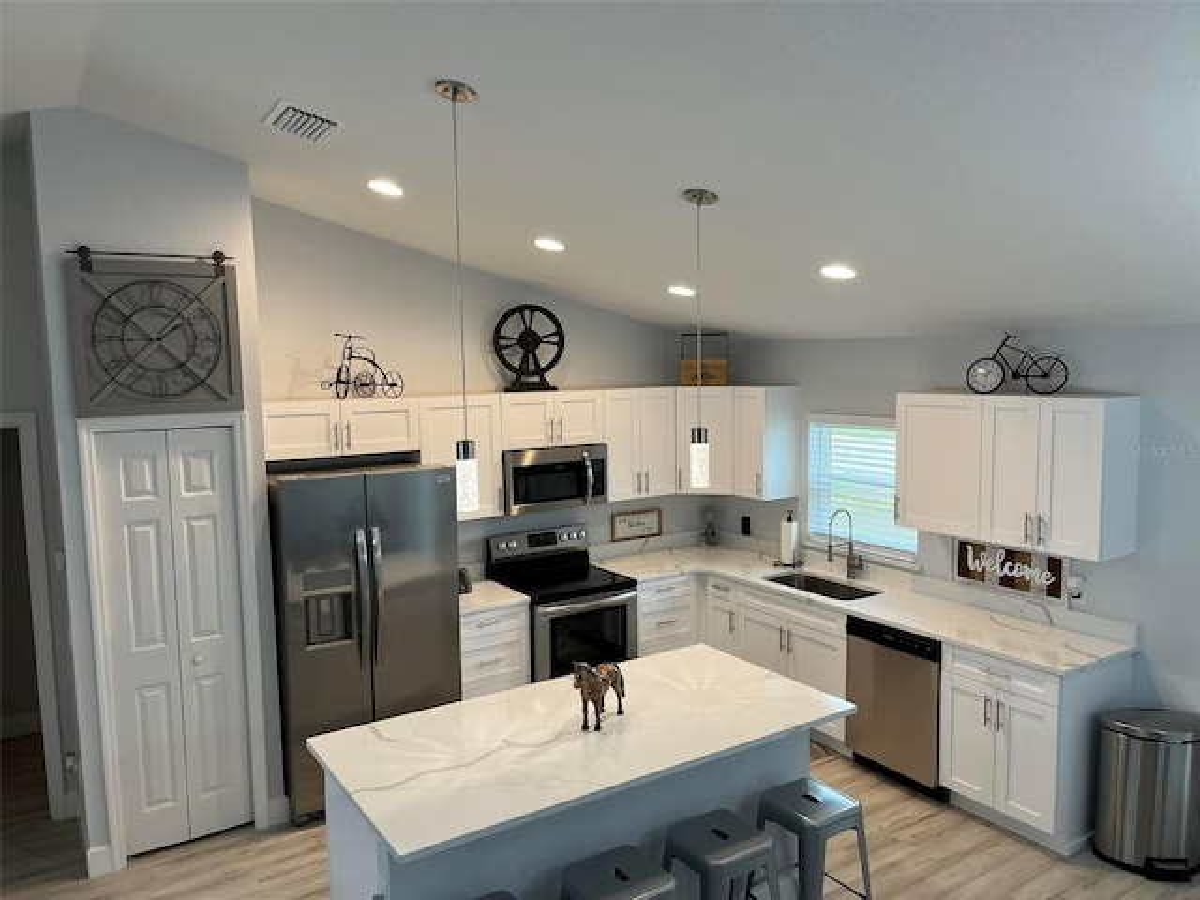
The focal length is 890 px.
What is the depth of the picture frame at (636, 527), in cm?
639.5
